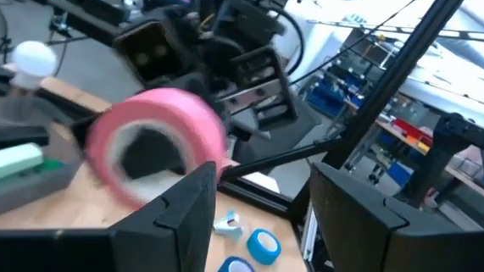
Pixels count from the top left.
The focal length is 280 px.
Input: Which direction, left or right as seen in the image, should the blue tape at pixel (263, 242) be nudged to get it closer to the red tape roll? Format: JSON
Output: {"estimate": "left"}
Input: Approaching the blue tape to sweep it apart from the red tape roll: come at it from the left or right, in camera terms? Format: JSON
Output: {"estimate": "left"}
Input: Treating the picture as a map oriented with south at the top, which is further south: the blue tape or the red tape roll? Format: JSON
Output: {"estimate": "the red tape roll"}
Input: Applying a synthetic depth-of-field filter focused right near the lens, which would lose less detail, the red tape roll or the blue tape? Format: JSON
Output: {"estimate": "the red tape roll"}
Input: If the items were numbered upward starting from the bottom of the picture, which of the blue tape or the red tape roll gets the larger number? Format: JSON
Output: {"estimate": "the red tape roll"}
